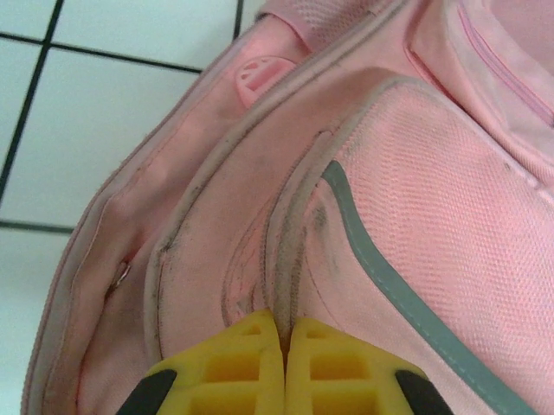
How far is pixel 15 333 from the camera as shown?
5.65 inches

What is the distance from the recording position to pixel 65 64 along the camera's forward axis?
180 mm

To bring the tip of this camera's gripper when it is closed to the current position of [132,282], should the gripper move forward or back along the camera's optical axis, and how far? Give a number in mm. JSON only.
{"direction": "forward", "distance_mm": 39}

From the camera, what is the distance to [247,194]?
134 mm

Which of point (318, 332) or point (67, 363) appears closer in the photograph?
point (318, 332)

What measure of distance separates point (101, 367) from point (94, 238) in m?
0.048

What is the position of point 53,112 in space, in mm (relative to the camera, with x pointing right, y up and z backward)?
(-113, 49, -172)

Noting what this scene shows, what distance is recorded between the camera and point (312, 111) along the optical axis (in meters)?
0.149

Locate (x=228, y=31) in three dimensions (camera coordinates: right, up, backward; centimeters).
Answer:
(-2.8, 10.8, -20.7)

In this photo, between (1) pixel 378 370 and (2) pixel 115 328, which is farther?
(2) pixel 115 328

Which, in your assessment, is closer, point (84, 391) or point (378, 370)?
point (378, 370)

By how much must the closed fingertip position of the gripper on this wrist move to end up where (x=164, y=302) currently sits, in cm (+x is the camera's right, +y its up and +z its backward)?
(-4.1, 0.1, -2.7)

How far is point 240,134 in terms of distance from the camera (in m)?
0.139

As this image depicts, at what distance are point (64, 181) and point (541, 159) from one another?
0.236 m

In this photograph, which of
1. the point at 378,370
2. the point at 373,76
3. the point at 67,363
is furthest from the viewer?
the point at 373,76

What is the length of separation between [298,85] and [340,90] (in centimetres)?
2.0

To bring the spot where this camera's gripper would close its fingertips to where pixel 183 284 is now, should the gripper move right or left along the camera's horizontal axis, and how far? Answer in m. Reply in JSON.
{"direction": "left", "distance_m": 0.034}

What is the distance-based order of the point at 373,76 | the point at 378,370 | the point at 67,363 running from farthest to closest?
the point at 373,76 → the point at 67,363 → the point at 378,370

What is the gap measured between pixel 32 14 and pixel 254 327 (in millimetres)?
211

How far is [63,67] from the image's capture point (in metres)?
0.180

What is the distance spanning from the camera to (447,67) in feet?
0.553

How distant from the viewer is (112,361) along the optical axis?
4.95 inches

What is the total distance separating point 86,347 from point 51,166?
91mm

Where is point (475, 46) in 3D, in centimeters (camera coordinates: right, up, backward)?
(10.2, 8.3, -17.2)

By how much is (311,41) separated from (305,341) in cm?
15.6

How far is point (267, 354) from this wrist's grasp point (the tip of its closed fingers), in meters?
0.024

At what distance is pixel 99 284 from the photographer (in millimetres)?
128
